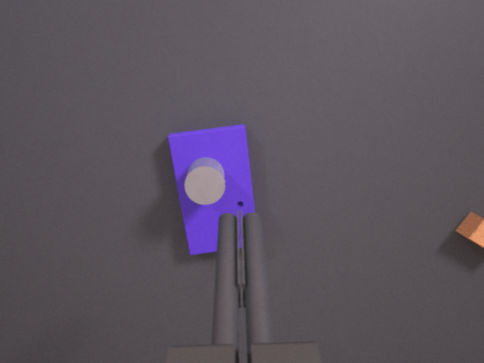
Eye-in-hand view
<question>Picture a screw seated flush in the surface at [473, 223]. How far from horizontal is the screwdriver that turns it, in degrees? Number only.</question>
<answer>0</answer>
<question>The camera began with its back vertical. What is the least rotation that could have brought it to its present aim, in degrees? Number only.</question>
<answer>72</answer>
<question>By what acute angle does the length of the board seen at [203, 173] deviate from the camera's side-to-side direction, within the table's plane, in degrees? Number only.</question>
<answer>83</answer>
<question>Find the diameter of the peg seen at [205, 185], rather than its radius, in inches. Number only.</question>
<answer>1.1</answer>
